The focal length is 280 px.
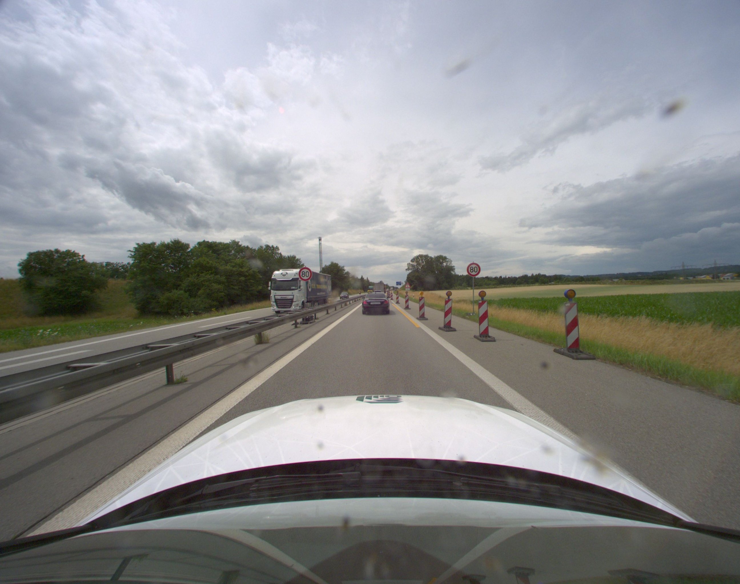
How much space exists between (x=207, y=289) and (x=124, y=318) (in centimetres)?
1609

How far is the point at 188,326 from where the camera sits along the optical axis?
1551 cm

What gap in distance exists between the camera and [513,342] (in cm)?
773

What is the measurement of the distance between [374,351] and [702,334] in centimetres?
1375

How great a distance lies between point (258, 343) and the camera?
9.08 metres

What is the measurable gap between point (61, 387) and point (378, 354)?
5126 mm

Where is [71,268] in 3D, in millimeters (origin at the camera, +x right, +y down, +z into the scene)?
(-57794, -4051, 52627)

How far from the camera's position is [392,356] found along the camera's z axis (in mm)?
6419

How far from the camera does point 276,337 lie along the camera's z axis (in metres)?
10.6

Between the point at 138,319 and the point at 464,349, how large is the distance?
61.6 m

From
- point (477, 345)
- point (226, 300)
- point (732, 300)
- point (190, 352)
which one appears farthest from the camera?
point (226, 300)

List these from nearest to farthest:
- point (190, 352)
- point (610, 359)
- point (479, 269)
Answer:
point (190, 352), point (610, 359), point (479, 269)

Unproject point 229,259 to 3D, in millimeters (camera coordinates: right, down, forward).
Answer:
(-33951, -7133, 64439)

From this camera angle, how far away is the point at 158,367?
450 cm

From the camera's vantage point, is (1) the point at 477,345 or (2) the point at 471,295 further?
(2) the point at 471,295

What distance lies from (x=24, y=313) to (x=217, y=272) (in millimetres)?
31322

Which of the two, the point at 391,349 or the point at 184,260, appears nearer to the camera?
the point at 391,349

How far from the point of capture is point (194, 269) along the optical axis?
5708 cm

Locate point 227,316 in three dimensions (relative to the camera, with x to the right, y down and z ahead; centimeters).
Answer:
(-1176, 208, 2206)

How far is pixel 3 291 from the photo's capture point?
5141 centimetres

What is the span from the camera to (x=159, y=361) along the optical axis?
4.51 metres

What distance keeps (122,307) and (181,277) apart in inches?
681

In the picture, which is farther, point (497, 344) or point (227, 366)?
point (497, 344)
